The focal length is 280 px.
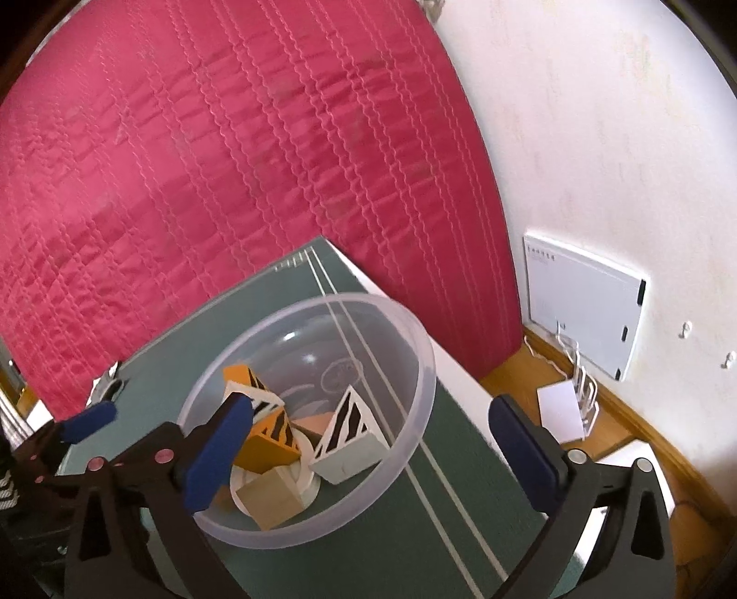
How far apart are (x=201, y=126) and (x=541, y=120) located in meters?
0.73

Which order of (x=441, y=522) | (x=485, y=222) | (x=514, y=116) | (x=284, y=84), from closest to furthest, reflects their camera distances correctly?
(x=441, y=522) < (x=284, y=84) < (x=514, y=116) < (x=485, y=222)

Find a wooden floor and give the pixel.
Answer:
(607, 435)

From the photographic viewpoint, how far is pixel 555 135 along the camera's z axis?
1.409 ft

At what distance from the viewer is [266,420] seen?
152 millimetres

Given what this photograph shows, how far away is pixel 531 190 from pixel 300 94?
604 mm

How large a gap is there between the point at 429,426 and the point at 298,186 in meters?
0.55

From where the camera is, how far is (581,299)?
0.60 metres

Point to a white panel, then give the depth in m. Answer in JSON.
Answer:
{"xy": [584, 314], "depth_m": 0.600}

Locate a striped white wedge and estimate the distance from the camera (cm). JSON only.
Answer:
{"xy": [345, 443], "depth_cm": 13.9}

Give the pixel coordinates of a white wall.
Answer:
[621, 138]

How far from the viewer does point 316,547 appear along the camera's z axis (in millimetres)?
119

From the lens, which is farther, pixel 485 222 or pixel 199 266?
pixel 485 222

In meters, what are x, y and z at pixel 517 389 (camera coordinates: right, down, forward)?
(0.517, 0.267, 0.867)

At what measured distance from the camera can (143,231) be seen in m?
0.46

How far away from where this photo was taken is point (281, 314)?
28.5 centimetres

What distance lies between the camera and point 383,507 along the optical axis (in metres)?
0.13

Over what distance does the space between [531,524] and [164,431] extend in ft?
0.61

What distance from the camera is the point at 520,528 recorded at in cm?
9.2

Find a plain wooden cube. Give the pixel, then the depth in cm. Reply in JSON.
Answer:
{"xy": [271, 498], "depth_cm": 11.9}

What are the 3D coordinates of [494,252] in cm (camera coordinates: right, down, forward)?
(36.7, -17.4, 76.4)

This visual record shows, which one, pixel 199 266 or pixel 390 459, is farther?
pixel 199 266
